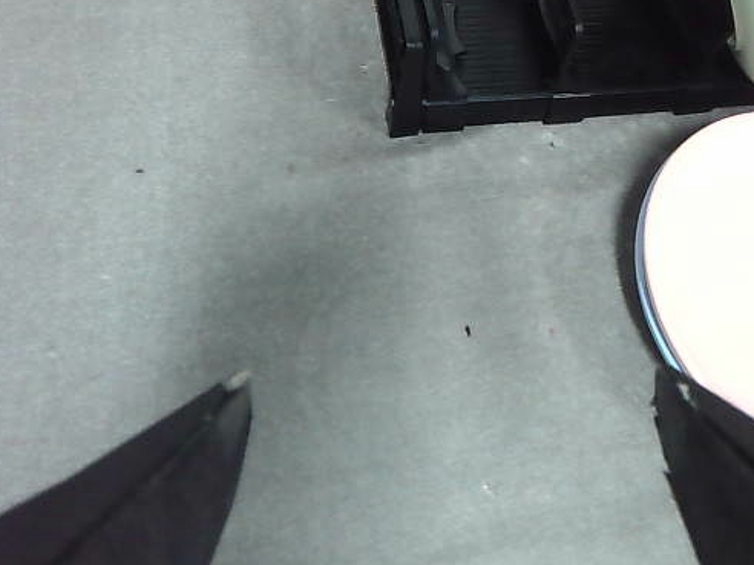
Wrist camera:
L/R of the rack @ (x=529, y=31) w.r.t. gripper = right
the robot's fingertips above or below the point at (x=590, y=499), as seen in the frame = above
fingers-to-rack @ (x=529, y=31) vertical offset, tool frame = up: 0.033 m
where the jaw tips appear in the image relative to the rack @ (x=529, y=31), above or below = below
